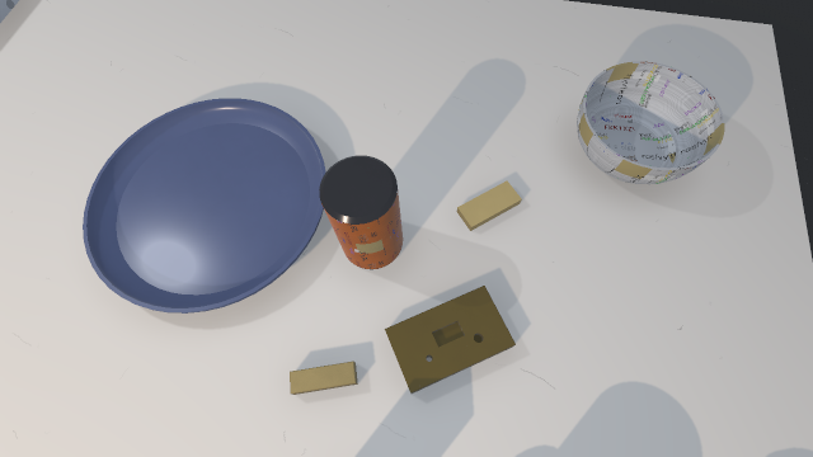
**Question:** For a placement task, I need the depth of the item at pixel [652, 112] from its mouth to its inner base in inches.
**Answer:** 2.5 inches

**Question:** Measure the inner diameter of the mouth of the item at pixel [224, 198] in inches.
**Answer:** 10.1 inches

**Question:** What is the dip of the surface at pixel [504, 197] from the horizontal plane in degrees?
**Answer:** 0°

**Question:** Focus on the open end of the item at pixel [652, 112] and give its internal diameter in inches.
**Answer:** 5.3 inches

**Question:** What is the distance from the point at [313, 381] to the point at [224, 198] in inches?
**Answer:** 9.2 inches

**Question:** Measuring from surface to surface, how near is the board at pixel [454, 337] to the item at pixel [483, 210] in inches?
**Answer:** 2.6 inches

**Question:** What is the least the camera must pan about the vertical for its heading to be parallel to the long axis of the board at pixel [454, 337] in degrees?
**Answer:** 71°

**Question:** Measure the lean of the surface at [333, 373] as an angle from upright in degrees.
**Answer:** 90°

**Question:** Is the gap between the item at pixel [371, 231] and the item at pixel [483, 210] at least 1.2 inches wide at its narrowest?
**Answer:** yes

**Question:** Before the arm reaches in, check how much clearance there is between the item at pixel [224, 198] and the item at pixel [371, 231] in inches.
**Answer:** 0.9 inches

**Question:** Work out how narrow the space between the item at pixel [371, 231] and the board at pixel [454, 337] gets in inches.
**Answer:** 2.5 inches

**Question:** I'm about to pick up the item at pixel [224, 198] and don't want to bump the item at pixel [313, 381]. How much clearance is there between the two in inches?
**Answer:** 3.3 inches

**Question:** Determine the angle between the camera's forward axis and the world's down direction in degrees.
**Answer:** 24°

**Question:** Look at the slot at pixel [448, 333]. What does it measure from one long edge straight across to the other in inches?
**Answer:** 0.6 inches

